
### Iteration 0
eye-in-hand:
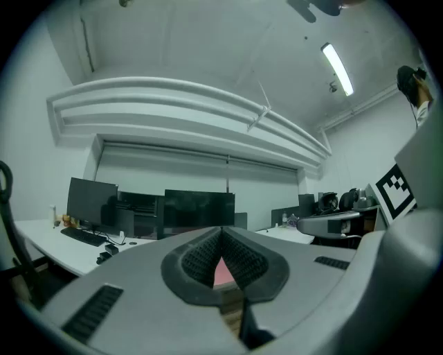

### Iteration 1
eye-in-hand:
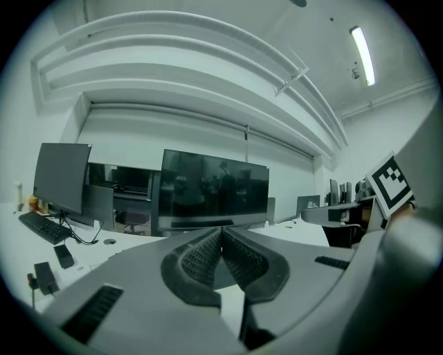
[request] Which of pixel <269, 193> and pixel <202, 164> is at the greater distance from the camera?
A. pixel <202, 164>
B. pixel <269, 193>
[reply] B
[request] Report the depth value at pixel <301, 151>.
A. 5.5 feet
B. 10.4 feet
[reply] A
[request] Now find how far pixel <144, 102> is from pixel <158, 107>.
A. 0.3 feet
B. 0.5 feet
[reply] B
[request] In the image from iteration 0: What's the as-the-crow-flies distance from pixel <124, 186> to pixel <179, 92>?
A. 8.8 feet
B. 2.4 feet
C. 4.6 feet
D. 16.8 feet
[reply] C
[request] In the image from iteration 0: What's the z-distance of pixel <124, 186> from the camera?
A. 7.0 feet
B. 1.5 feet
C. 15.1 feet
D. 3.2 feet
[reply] D
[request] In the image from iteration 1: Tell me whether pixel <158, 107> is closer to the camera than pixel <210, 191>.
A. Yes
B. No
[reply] B
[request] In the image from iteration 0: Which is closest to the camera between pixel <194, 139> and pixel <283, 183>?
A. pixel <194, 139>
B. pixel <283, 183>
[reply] A
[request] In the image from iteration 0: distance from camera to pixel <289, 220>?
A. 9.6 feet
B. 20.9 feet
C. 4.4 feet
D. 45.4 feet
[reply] C
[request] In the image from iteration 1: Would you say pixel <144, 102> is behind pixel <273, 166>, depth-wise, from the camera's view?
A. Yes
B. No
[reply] B
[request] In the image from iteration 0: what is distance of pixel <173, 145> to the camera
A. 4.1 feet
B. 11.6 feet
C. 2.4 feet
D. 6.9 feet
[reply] A
